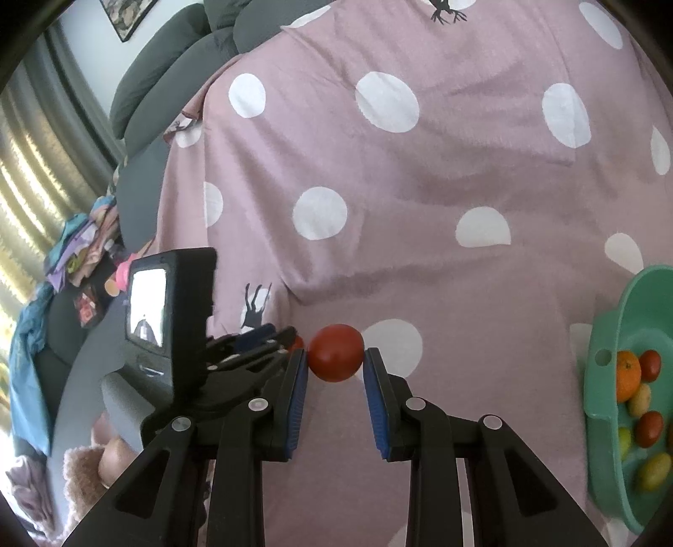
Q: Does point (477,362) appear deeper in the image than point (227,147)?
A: No.
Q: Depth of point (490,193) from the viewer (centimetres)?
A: 23.7 cm.
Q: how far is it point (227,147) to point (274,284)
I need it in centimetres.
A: 21.0 cm.
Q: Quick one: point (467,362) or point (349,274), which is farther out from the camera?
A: Point (349,274).
